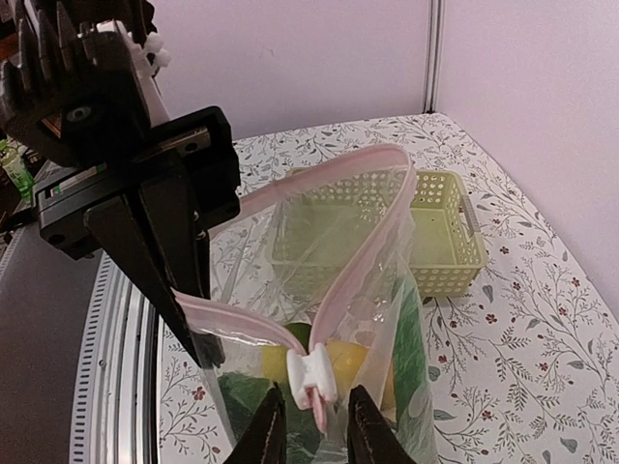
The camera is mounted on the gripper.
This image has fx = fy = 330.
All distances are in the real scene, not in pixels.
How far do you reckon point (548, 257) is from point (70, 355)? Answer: 822 mm
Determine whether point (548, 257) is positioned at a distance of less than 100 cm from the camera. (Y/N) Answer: Y.
